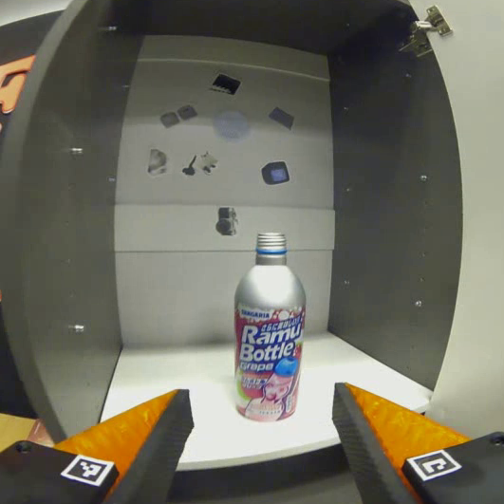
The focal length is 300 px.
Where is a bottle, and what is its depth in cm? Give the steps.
Location: (270, 337)
Endpoints: (234, 327), (304, 327)
Size in the image = 304 − 234 = 70 px
Real size ≈ 5.7 cm
Depth = focal length × real size ÷ size in the image = 300 × 5.7 ÷ 70 = 24.4 cm
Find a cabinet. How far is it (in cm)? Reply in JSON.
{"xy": [68, 223], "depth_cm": 21.2}
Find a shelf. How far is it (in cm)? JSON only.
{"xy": [163, 384], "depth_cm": 32.0}
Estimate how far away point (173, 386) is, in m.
0.315
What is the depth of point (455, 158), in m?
0.250
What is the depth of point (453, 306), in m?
0.261
